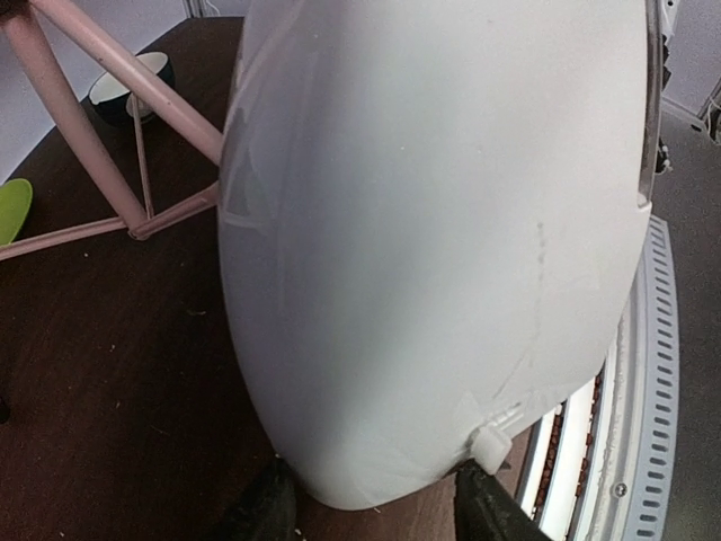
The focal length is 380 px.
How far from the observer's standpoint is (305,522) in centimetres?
20.2

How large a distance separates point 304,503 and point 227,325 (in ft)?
0.45

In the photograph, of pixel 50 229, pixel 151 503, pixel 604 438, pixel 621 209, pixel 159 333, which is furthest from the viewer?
pixel 50 229

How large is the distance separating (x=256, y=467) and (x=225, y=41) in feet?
2.00

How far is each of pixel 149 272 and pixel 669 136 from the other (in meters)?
0.67

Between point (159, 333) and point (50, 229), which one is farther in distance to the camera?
point (50, 229)

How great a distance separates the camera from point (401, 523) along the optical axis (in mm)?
203

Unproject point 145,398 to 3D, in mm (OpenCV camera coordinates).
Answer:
(-165, 85, 237)

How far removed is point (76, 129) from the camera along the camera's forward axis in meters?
0.17

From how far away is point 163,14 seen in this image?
546mm

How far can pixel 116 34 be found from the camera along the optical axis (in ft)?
1.54

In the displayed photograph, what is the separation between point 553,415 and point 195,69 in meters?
0.60

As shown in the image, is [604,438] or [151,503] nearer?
[151,503]

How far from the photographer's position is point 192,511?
0.20m

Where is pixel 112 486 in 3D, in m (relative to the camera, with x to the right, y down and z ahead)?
(-0.186, 0.147, 0.202)

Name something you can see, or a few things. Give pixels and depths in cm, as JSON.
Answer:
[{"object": "small white-and-dark bowl", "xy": [109, 109], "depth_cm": 33.7}]

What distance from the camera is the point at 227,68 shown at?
452mm

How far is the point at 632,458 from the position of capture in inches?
8.33
